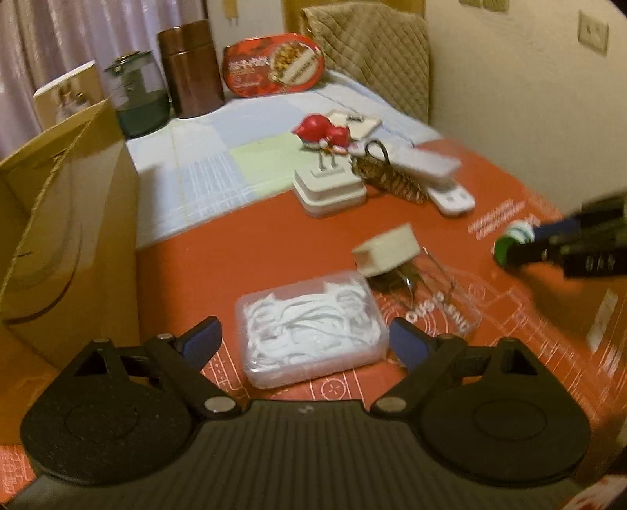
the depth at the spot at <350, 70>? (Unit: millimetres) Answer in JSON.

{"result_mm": 631}

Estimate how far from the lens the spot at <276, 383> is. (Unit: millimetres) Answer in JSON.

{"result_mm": 154}

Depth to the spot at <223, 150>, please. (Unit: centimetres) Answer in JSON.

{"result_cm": 39}

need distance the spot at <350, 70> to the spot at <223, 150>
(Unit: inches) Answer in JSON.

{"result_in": 18}

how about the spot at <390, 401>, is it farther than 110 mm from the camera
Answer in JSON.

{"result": false}

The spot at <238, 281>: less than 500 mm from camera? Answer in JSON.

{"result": true}

